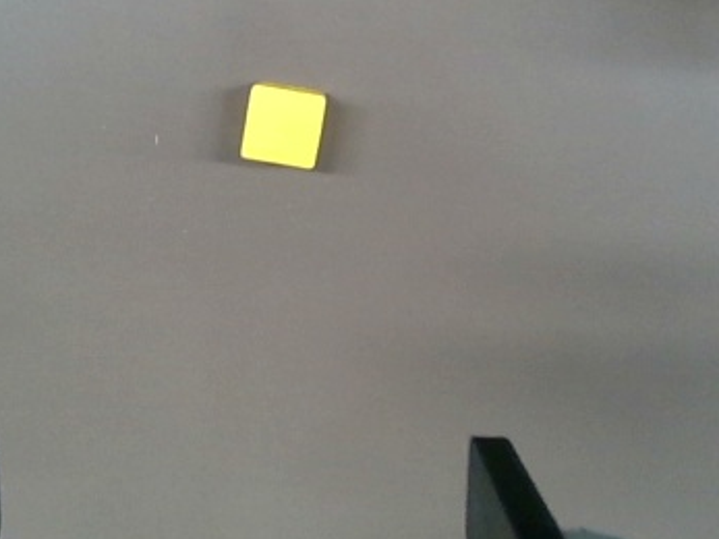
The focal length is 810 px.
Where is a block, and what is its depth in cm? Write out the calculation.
Pixel: (284, 125)
Edge pixels: (277, 163), (290, 88)
Size in pixels = √((290 − 277)² + (163 − 88)²) = 76 px
Physical size ≈ 5.1 cm
Distance = focal length × physical size / size in pixels = 810 × 5.1 / 76 = 54.4 cm
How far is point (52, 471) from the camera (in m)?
0.62
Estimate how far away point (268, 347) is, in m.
0.60
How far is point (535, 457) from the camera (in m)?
0.61
